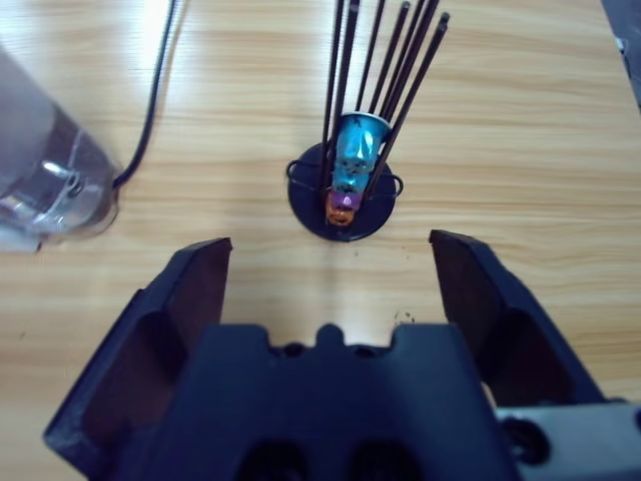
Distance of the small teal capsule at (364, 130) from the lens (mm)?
175 mm.

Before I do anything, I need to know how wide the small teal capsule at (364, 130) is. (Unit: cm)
2.6 cm.

